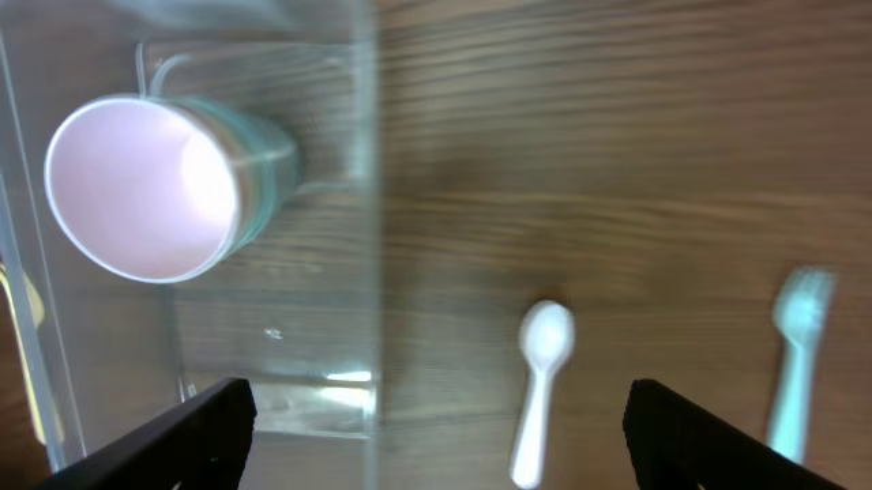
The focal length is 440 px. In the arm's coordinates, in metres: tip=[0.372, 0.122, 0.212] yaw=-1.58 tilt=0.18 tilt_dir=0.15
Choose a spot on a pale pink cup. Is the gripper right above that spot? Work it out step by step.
Pale pink cup: at (170, 170)
Where the gripper would land: (442, 217)
Offset right in the picture ≈ -0.111 m
Offset up in the picture ≈ 0.041 m
Picture right, in the arm's axes = (cos(yaw), sin(yaw)) = (cos(-1.58), sin(-1.58)) = (-0.009, -1.000)
Picture up, in the arm's axes = (-sin(yaw), cos(yaw)) = (1.000, -0.009)
Move = offset right · picture right + offset up · picture up = -0.111 · (-0.009, -1.000) + 0.041 · (1.000, -0.009) = (0.042, 0.111) m
Target = tip + move = (0.372, 0.122) + (0.042, 0.111) = (0.414, 0.233) m
Length of the move = √(0.042² + 0.111²) = 0.119 m
Lined up (within 0.02 m)? 0.119 ≥ 0.02, so no
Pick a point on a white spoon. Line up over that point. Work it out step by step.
White spoon: at (547, 327)
Where the gripper would land: (442, 217)
Offset right in the picture ≈ 0.075 m
Offset up in the picture ≈ -0.076 m
Picture right, in the arm's axes = (cos(yaw), sin(yaw)) = (cos(-1.58), sin(-1.58)) = (-0.009, -1.000)
Picture up, in the arm's axes = (-sin(yaw), cos(yaw)) = (1.000, -0.009)
Move = offset right · picture right + offset up · picture up = 0.075 · (-0.009, -1.000) + (-0.076) · (1.000, -0.009) = (-0.077, -0.074) m
Target = tip + move = (0.372, 0.122) + (-0.077, -0.074) = (0.295, 0.048) m
Length of the move = √((-0.077)² + (-0.074)²) = 0.107 m
Lined up before the move (within 0.02 m)? 0.107 ≥ 0.02, so no
